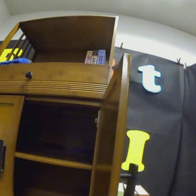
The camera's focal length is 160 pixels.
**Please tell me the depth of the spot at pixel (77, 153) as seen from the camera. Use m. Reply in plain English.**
From the lens, the spot at pixel (77, 153) is about 0.712 m away.

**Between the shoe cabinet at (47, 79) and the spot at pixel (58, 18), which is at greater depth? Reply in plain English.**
Given the shoe cabinet at (47, 79) and the spot at pixel (58, 18), the farther one from the lens is the spot at pixel (58, 18).

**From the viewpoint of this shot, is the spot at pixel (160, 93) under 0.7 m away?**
no

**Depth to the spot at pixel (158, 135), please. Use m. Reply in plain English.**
In camera coordinates, the spot at pixel (158, 135) has a depth of 0.960 m.

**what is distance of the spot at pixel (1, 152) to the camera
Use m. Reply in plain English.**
From the lens, the spot at pixel (1, 152) is about 0.408 m away.

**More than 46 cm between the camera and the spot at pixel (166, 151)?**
yes

